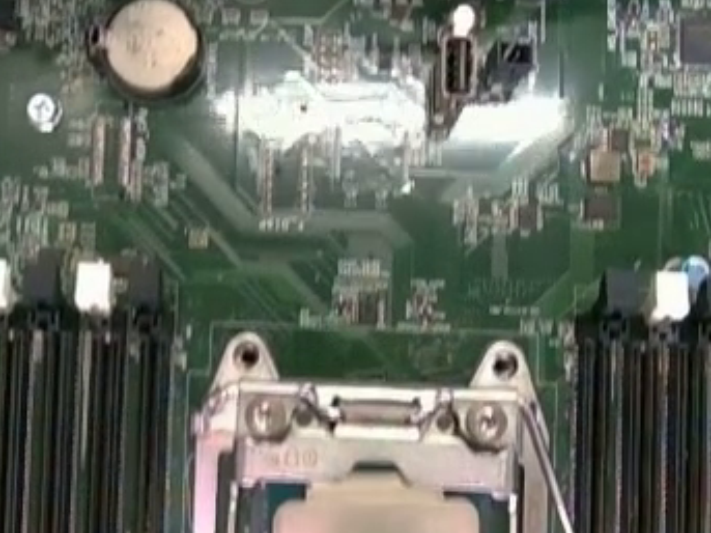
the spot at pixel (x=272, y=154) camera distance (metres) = 0.184
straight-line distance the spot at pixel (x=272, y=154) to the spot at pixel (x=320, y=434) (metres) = 0.062
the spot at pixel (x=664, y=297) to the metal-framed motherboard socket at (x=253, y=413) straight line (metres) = 0.086
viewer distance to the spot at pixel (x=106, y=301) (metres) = 0.160
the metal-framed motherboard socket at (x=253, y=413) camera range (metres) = 0.169
